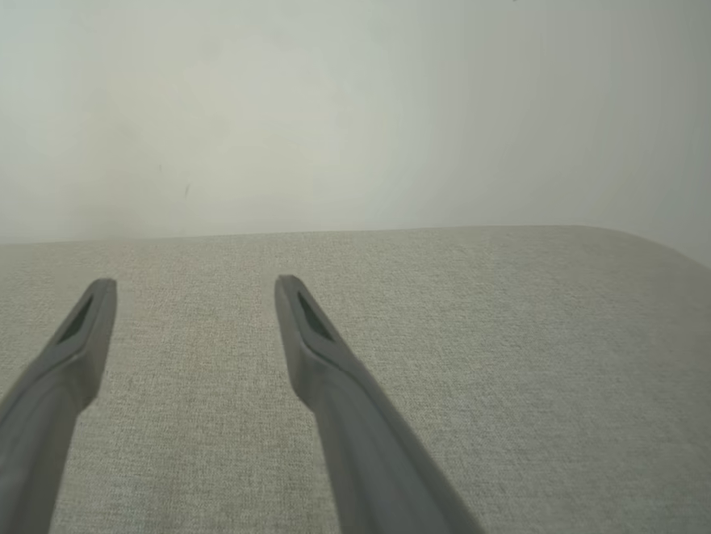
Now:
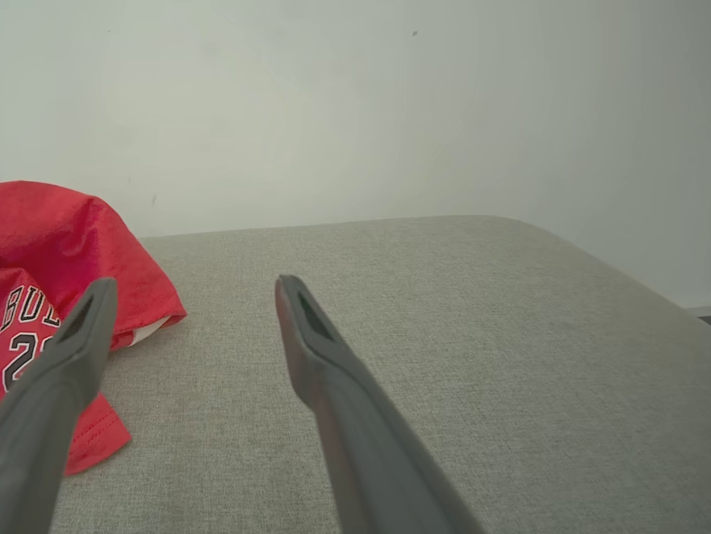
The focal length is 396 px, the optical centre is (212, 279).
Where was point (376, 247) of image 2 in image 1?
[474, 267]
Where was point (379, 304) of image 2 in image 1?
[502, 357]
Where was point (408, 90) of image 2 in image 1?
[503, 69]
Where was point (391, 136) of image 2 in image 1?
[476, 125]
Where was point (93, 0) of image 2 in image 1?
out of view
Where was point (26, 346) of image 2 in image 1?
hidden
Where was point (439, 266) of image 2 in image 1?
[568, 299]
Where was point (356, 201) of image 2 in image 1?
[426, 201]
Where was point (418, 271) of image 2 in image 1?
[541, 305]
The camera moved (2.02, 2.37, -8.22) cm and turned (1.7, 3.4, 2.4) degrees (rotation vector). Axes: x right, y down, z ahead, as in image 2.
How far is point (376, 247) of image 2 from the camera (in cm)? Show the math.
In image 1: (474, 267)
Lens distortion: small
With the camera's turn undone = (474, 267) rotated by (-1.7, -3.4, -2.4) degrees = (441, 269)
Shift in x = 441 - 376 = 65 px
Pixels from centre = 441 - 212 = 229 px
Depth = (focal length * move right - pixels from centre * move ahead) / shift = (396 * 2.02 - 229 * (-8.22)) / 65 = (799.92 - (-1882.38)) / 65 = 2682.3 / 65 = 41.3 cm
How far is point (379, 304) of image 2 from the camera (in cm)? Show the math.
In image 1: (502, 357)
Lens distortion: small
With the camera's turn undone = (502, 357) rotated by (-1.7, -3.4, -2.4) degrees = (472, 355)
Shift in x = 472 - 379 = 93 px
Pixels from centre = 472 - 212 = 260 px
Depth = (focal length * move right - pixels from centre * move ahead) / shift = (396 * 2.02 - 260 * (-8.22)) / 93 = (799.92 - (-2137.2)) / 93 = 2937.12 / 93 = 31.6 cm
